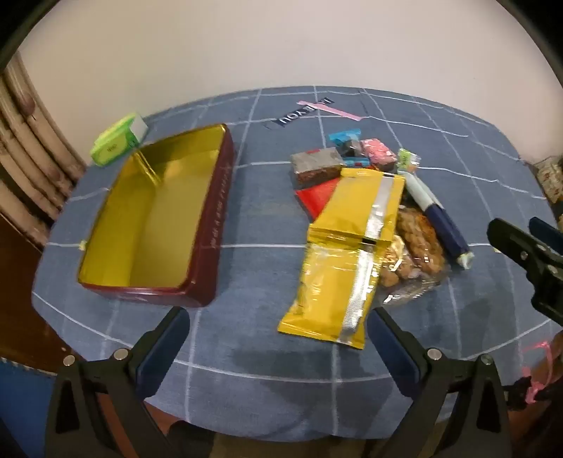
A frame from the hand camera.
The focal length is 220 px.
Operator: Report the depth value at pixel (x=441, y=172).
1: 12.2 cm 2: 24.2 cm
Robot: 2
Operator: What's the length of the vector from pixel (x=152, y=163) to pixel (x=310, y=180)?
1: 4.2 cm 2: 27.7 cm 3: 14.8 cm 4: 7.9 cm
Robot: 2
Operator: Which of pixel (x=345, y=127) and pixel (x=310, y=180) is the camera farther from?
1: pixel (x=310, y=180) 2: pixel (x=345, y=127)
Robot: 2
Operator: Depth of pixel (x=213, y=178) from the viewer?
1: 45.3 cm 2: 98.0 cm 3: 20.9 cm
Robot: 3
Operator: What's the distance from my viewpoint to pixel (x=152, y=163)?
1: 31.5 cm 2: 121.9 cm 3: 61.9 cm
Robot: 1
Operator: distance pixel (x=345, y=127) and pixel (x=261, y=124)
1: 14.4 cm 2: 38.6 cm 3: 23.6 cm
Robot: 1
